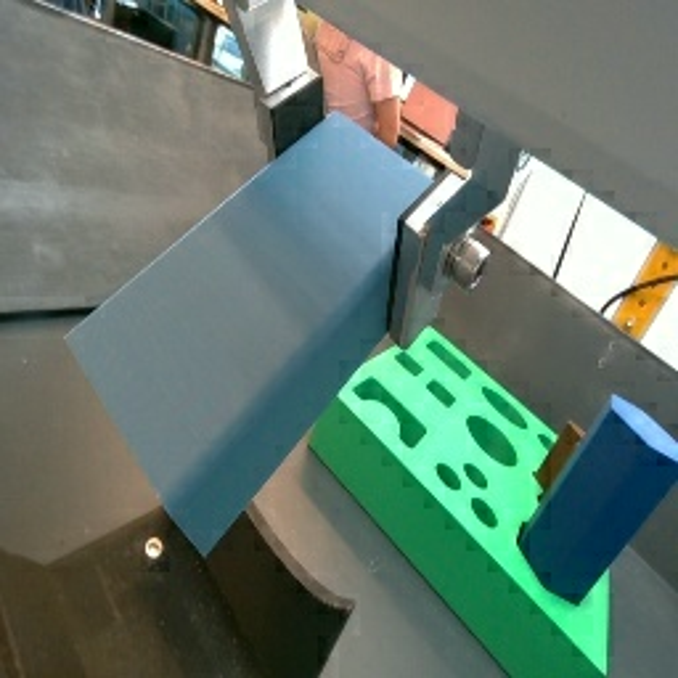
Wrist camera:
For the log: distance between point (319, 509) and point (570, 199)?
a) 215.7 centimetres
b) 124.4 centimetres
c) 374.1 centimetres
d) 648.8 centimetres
a
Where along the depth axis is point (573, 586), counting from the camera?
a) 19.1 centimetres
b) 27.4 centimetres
b
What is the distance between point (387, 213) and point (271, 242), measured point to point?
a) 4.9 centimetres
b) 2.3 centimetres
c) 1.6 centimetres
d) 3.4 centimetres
d
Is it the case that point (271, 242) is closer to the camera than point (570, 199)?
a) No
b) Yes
b
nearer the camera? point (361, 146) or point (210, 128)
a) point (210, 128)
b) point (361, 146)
b
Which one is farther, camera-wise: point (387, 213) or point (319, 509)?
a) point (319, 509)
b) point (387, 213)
a
